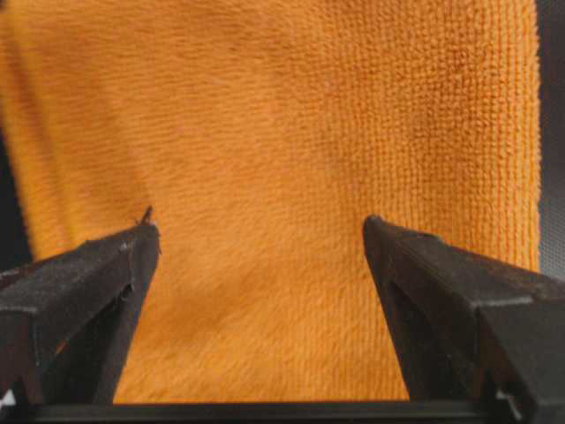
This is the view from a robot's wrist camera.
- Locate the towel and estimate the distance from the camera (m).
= (266, 132), 0.19 meters
